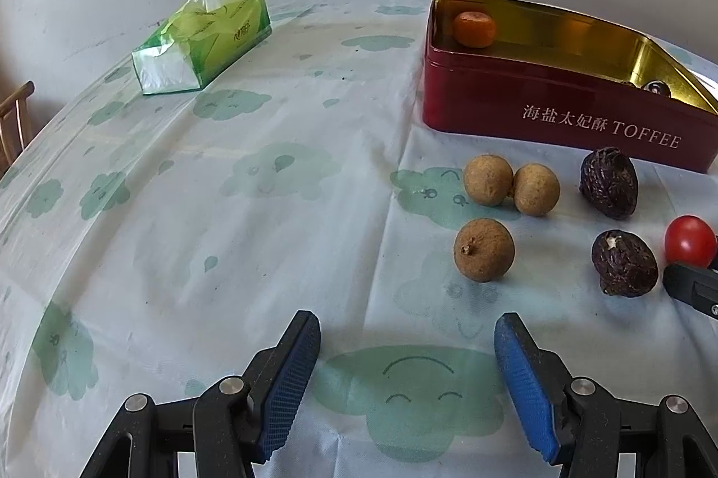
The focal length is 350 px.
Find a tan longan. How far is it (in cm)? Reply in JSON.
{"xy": [483, 246], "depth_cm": 12.5}
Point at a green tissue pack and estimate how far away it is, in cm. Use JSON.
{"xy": [224, 18], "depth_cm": 25.6}
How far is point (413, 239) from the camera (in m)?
0.152
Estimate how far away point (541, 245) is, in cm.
15.0
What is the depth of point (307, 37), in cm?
31.6
